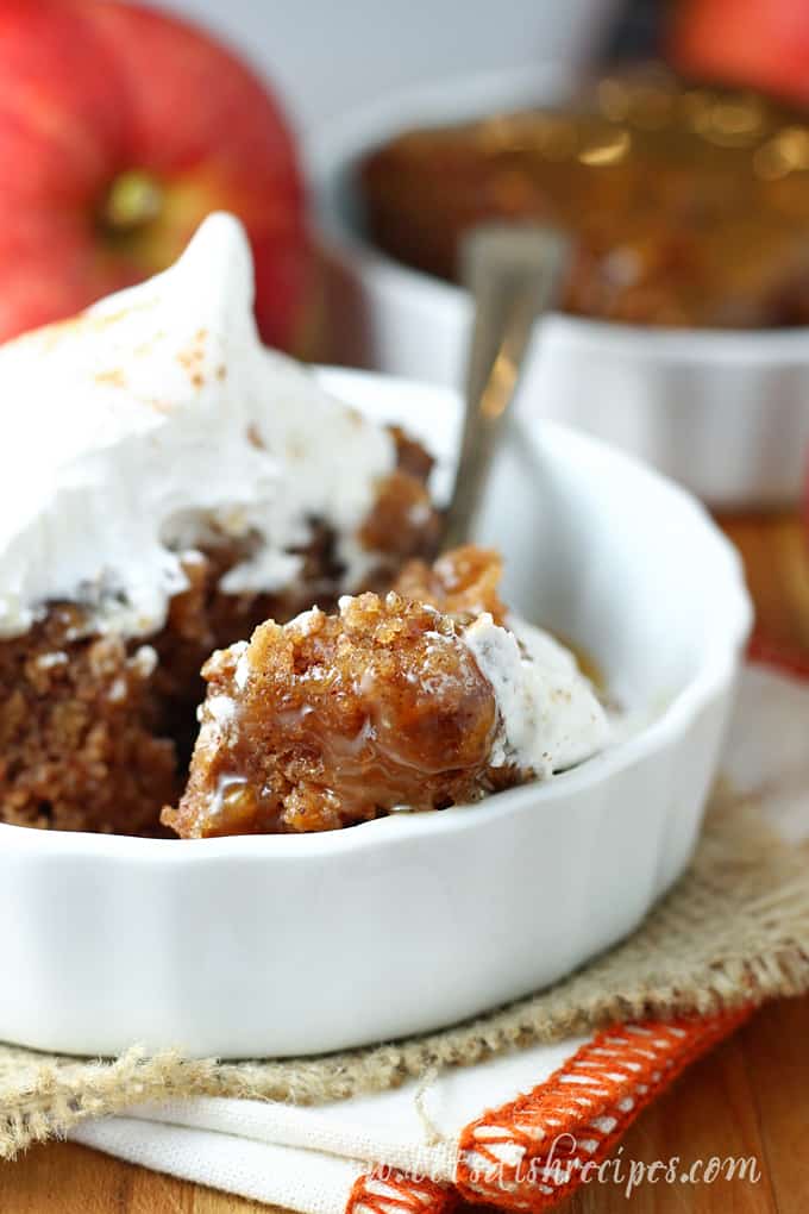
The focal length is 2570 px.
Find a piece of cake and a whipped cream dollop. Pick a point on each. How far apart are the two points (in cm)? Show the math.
Piece of cake: pixel (384, 708), depth ≈ 31.1 cm
Whipped cream dollop: pixel (538, 696), depth ≈ 32.5 cm
Difference in the image plane ≈ 1.9 cm
Depth difference = 32.5 - 31.1 = 1.4 cm
Distance = sqrt(difference in the image plane^2 + depth difference^2) = sqrt(1.9^2 + 1.4^2) = 2.4 cm
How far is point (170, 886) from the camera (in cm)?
31.6
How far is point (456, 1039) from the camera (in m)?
0.34
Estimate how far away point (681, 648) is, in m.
0.40
